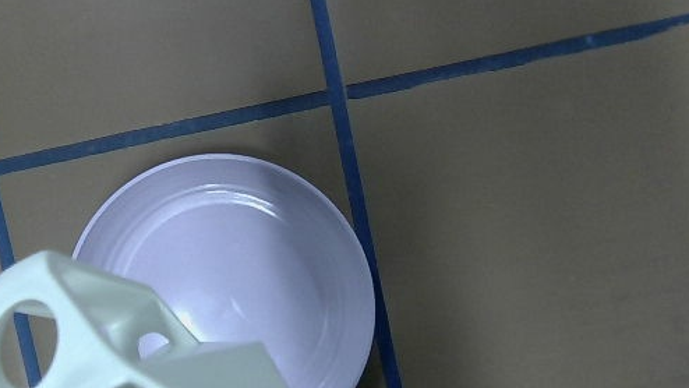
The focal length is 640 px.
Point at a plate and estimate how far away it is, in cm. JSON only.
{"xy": [237, 243], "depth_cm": 42.8}
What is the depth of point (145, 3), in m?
0.421
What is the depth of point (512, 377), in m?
0.434
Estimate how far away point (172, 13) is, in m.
0.421
